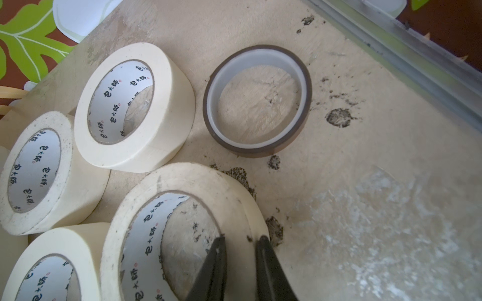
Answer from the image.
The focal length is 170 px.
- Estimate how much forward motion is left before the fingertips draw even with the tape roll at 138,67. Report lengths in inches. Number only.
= 5.0
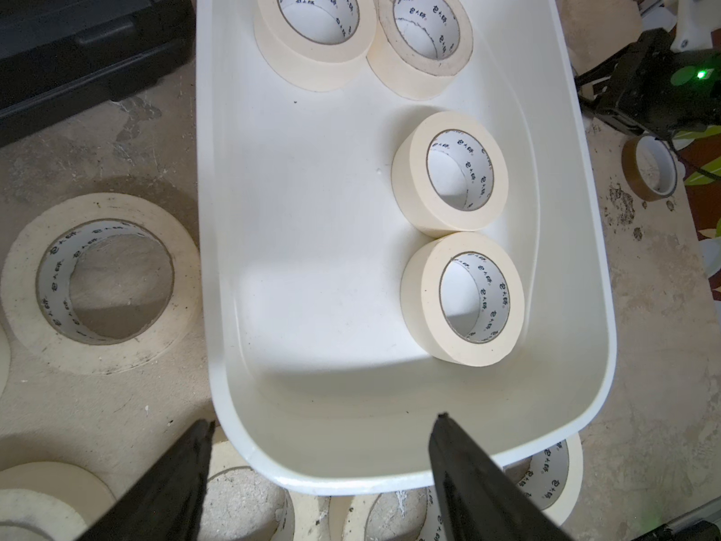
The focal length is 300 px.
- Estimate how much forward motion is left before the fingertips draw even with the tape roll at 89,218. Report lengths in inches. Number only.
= 5.3
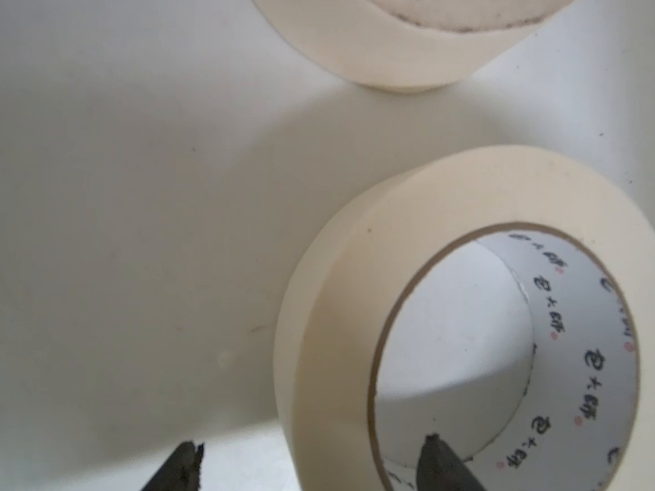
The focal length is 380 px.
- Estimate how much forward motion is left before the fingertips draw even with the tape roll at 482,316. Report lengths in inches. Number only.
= 1.9
